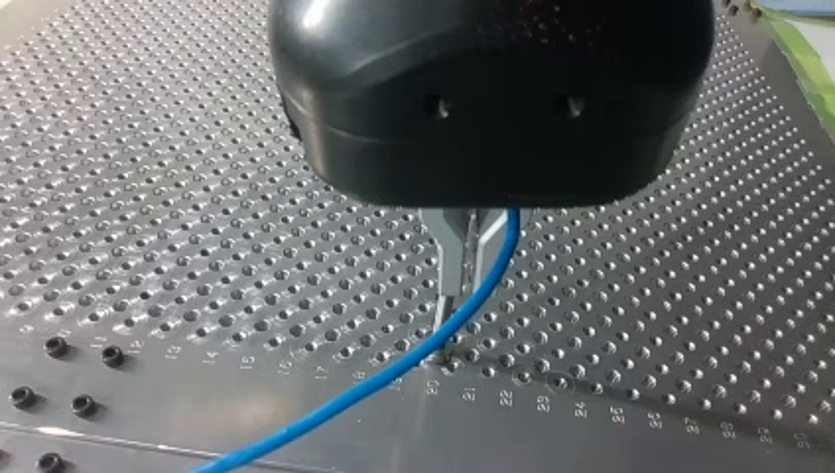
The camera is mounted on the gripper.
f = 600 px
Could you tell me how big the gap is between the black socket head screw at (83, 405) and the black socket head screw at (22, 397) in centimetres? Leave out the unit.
2
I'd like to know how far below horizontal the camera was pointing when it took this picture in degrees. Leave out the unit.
43
